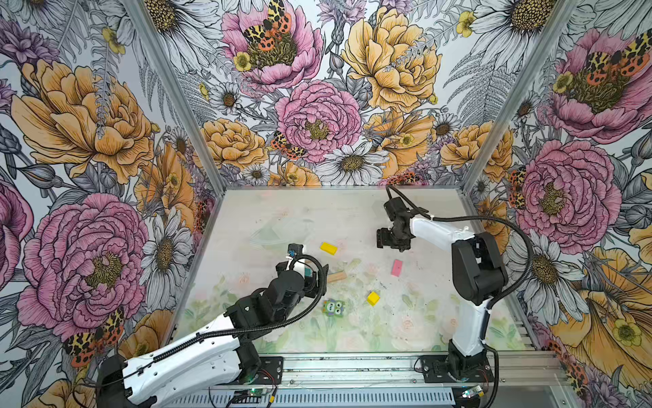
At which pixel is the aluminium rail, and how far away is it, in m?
(300, 370), 0.769 m
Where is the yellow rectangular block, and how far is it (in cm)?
(330, 249), 102.1 cm
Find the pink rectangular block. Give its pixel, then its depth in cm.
(396, 269), 96.4 cm
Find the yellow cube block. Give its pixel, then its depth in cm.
(373, 298), 87.6 cm
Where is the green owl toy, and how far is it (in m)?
(331, 307), 0.860 m
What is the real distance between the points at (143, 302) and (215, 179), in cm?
60.7
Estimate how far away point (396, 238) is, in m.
0.847
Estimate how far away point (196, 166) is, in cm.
105.8
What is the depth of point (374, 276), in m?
0.947
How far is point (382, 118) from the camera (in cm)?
100.3
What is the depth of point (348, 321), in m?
0.846
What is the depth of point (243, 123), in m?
1.017
